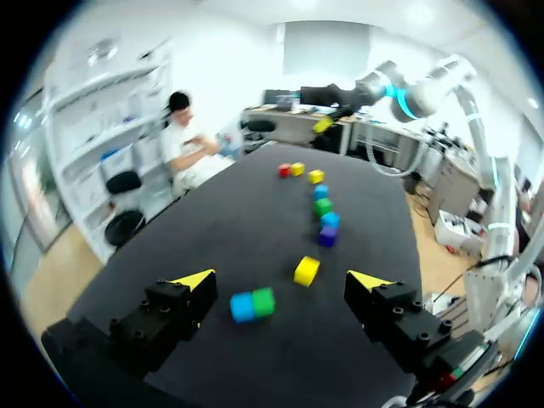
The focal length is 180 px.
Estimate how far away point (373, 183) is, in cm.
60.2
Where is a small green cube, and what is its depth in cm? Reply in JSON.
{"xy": [263, 297], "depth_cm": 24.8}
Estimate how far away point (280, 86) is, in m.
3.110
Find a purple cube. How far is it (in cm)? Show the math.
Location: (327, 235)
Edge pixels: (325, 246), (329, 226)
Size in pixels = √((329 − 325)² + (246 − 226)²) = 20 px
Real size ≈ 4.3 cm
Depth = focal length × real size ÷ size in pixels = 180 × 4.3 ÷ 20 = 38.7 cm
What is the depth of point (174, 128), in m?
1.156
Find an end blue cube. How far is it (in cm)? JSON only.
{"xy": [321, 190], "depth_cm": 49.2}
